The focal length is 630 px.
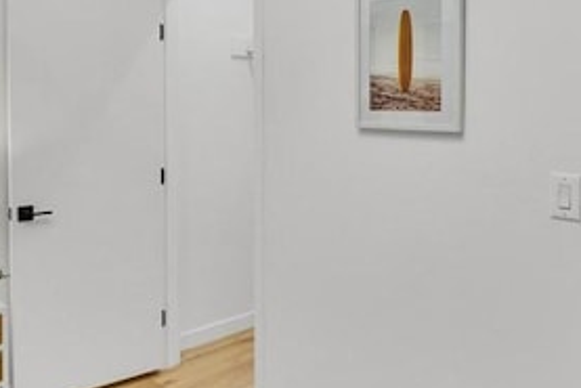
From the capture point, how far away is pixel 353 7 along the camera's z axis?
7.36 feet

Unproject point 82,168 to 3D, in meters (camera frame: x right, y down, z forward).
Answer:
(-1.02, -0.13, 3.04)

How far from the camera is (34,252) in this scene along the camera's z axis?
9.64ft

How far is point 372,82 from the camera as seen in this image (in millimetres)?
2212

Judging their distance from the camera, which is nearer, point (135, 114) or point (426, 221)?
point (426, 221)

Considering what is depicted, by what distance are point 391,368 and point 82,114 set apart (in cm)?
181

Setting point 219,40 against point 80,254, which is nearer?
point 80,254

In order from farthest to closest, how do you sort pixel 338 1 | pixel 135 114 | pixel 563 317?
pixel 135 114 > pixel 338 1 > pixel 563 317

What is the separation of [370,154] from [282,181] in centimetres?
47

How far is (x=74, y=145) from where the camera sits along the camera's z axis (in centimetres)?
300

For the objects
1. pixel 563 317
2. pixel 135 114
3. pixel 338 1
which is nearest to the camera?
pixel 563 317

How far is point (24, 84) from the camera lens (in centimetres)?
280

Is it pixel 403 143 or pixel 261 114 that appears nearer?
pixel 403 143

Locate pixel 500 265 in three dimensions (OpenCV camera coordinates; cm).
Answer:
(62, 20, 198)

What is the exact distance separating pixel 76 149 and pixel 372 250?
5.10ft

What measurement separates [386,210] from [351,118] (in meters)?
0.36

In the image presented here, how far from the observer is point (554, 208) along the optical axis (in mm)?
1835

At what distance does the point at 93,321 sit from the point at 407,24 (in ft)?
6.96

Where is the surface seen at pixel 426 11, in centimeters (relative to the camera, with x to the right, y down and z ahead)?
(44, -59, 202)

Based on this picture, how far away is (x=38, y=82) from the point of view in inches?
112

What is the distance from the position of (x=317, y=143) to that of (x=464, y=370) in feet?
3.02

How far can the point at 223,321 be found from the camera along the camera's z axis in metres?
3.97

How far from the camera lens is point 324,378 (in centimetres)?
257
